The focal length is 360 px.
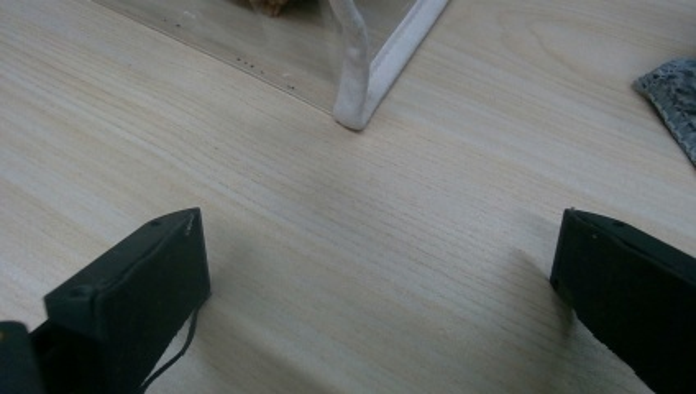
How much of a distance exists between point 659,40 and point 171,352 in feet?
0.659

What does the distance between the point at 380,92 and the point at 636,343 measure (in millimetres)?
98

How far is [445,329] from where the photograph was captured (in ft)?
0.301

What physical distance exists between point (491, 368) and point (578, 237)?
0.038 m

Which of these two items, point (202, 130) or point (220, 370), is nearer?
point (220, 370)

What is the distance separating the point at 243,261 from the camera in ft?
0.326

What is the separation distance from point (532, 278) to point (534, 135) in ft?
0.162

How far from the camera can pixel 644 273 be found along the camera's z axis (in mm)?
62

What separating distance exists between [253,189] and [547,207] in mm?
89

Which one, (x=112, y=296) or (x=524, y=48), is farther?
(x=524, y=48)

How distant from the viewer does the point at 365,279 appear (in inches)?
3.84

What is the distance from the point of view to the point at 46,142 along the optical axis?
11.8cm

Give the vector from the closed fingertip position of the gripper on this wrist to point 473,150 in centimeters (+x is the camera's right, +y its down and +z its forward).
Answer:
(3.2, -2.2, 0.4)

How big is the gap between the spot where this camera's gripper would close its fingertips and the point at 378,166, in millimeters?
16

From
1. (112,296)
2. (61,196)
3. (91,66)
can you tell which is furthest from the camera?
(91,66)

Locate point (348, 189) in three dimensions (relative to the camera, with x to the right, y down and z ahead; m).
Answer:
(0.000, -0.002, 0.110)

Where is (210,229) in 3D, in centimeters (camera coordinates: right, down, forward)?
(-4.0, 0.9, 10.4)

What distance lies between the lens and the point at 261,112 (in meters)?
0.123

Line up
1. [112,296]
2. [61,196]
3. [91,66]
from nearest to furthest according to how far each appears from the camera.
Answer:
[112,296]
[61,196]
[91,66]

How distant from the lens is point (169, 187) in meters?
0.110

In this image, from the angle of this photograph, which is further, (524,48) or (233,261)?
(524,48)

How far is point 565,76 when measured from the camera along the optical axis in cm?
13.1

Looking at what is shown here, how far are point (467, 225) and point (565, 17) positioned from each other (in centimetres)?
10.7

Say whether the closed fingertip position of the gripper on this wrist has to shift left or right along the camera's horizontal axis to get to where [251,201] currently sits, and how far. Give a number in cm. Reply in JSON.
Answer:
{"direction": "left", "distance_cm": 3.8}

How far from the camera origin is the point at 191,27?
142 millimetres

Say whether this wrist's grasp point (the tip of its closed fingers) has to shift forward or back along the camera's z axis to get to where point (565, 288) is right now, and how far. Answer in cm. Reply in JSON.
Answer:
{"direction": "back", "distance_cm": 2.4}

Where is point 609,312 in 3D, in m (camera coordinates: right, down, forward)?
(0.052, 0.023, 0.069)
